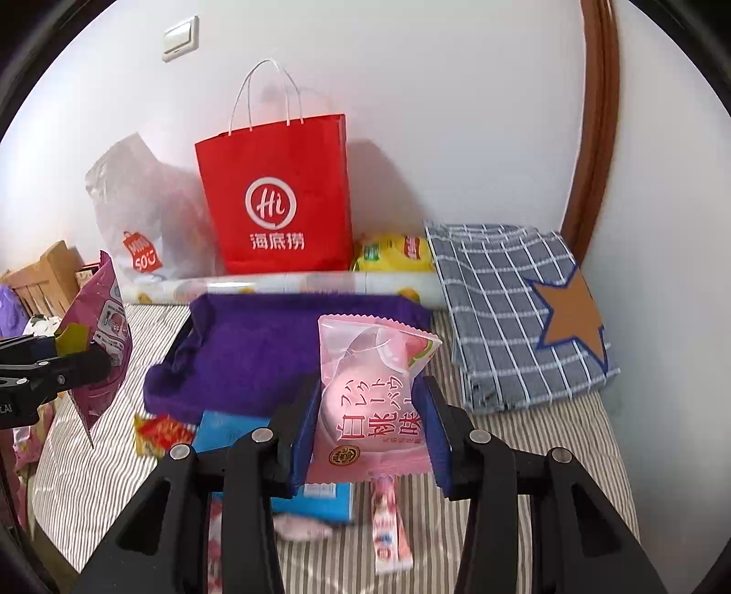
[request] Say the depth of point column 151, row 193.
[reply] 329 mm
[request] From the camera's viewpoint, is point column 515, row 261 closer in than point column 607, row 386? True or false?
[reply] false
[request] Does the gap between the lens and point column 343, row 488 exceed 130 mm? True or false?
[reply] true
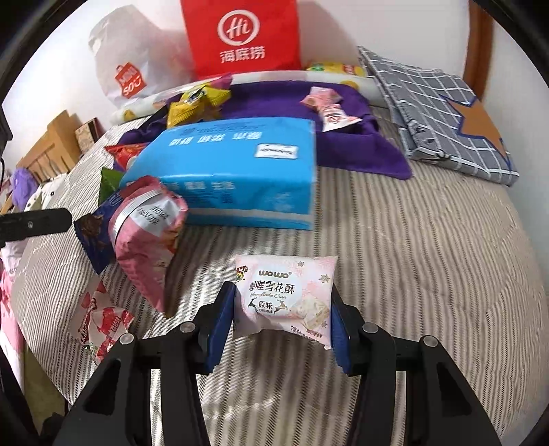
[request] Say the depth of point column 322, row 325.
[reply] 90 mm
[request] From the camera's viewpoint, is point column 377, row 330 closer in than point column 149, row 230? True or false?
[reply] true
[request] Does the gap between the lens and point column 439, row 175 exceed 320 mm? True or false?
[reply] false
